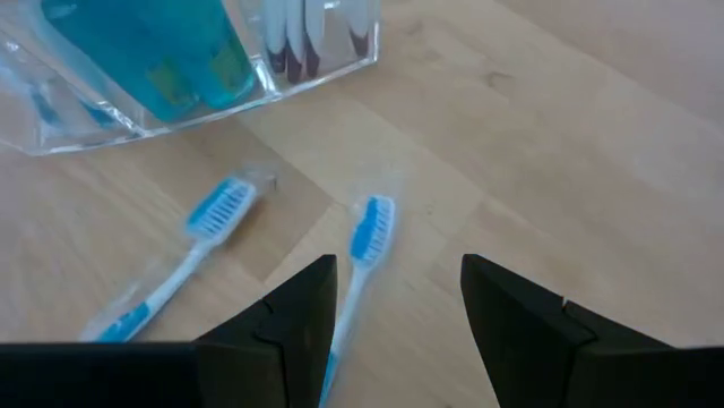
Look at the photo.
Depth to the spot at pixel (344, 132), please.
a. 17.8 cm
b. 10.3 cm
a. 17.8 cm
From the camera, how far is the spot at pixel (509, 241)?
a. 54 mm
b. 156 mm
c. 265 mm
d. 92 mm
b. 156 mm
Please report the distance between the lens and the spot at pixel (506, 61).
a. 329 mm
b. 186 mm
b. 186 mm
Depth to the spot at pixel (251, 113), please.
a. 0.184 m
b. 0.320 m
a. 0.184 m
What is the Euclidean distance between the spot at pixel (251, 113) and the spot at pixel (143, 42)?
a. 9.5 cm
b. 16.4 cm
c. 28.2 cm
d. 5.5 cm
d. 5.5 cm
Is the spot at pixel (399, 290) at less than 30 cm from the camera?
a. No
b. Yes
b. Yes
